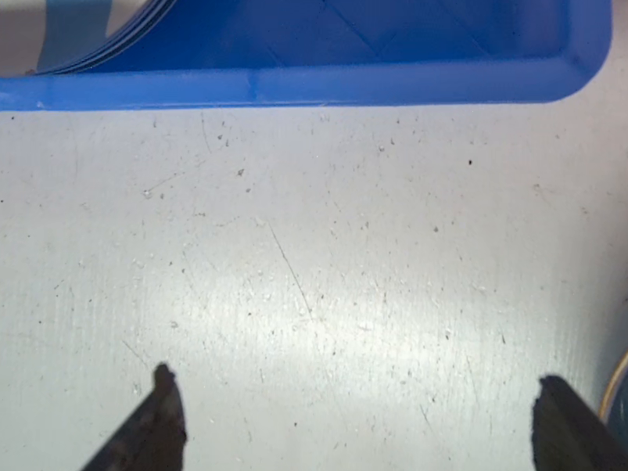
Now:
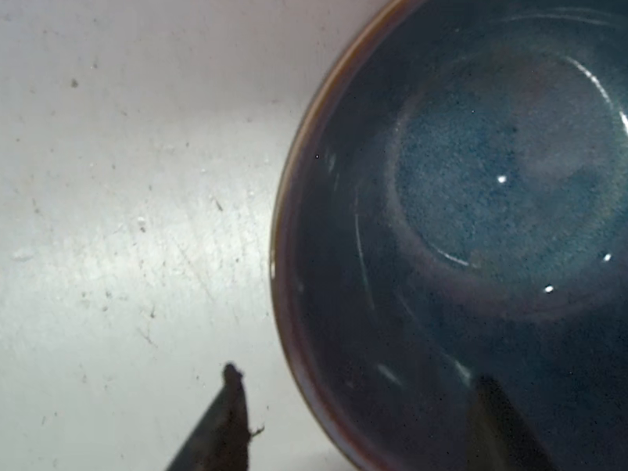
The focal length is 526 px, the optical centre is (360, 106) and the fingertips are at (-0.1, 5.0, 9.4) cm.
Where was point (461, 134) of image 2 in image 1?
out of view
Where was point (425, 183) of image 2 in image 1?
out of view
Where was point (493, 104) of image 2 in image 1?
out of view
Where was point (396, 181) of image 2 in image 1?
out of view
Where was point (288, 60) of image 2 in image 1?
[580, 257]
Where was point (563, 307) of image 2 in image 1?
out of view
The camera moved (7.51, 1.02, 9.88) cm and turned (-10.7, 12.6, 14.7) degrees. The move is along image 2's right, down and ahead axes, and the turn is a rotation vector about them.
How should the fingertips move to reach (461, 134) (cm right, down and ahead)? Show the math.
In image 1: out of view, so can't triangulate
Estimated depth ~ 16.7 cm
Right of the camera = (x - centre x) * depth / focal length = (461 - 360) * 16.7 / 526 = 3.2 cm
Down from the camera = (y - centre y) * depth / focal length = (134 - 106) * 16.7 / 526 = 0.9 cm
From the fingertips = (right, down, depth) - fingertips = (3.2, 0.9, 16.7) - (-0.1, 5.0, 9.4) = (3.3, -4.1, 7.3) cm
Would closing now pinch that exact spot? no
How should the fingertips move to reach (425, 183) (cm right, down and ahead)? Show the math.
In image 1: out of view, so can't triangulate
Estimated depth ~ 17.0 cm
Right of the camera ~ 2.1 cm
Down from the camera ~ 2.3 cm
From the fingertips = (right, down, depth) - fingertips = (2.1, 2.3, 17.0) - (-0.1, 5.0, 9.4) = (2.2, -2.7, 7.6) cm
Would closing now pinch that exact spot? no
